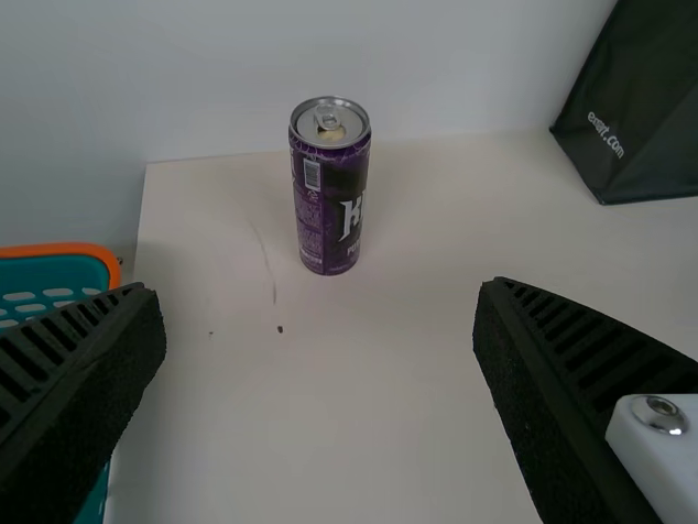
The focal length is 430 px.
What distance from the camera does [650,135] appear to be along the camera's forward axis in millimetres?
398

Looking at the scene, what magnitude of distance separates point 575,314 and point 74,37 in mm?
428

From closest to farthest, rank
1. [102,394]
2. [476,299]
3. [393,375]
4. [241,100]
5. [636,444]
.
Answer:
[636,444] → [102,394] → [393,375] → [476,299] → [241,100]

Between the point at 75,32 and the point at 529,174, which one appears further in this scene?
the point at 529,174

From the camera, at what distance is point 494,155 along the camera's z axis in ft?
1.632

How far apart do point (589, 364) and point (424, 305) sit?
0.305 metres

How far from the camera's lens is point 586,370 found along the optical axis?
7.9cm

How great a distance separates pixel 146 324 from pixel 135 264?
32.3cm

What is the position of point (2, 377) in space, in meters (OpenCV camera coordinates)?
(-0.063, 0.021, 0.078)

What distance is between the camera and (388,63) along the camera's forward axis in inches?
16.60

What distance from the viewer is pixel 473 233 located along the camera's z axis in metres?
0.431

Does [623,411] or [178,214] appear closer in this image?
[623,411]

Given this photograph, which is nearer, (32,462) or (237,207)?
(32,462)

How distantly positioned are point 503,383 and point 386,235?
1.092 feet

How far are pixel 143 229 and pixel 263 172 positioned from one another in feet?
0.444

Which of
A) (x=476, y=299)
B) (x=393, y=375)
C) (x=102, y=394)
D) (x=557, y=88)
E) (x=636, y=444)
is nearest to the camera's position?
(x=636, y=444)

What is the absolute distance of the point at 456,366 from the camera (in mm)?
354

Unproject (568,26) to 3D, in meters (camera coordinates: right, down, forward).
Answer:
(0.221, -0.236, 0.424)

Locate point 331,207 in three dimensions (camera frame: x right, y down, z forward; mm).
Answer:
(-12, -40, 315)

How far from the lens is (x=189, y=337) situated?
1.173 ft

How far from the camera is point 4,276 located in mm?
356

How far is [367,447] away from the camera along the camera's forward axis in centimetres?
31.6

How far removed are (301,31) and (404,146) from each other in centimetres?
17.6
